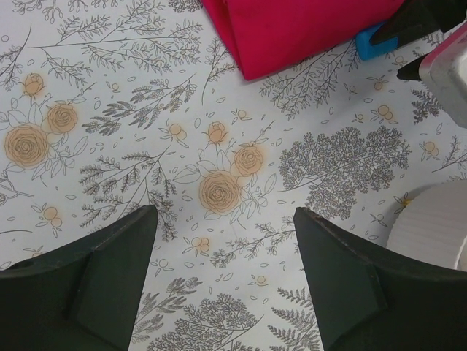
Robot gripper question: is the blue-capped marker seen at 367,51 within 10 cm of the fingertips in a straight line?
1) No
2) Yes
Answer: 1
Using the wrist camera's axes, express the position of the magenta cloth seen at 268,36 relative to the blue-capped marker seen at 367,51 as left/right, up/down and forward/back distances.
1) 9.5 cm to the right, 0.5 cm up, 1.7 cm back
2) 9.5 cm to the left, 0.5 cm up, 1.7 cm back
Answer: 2
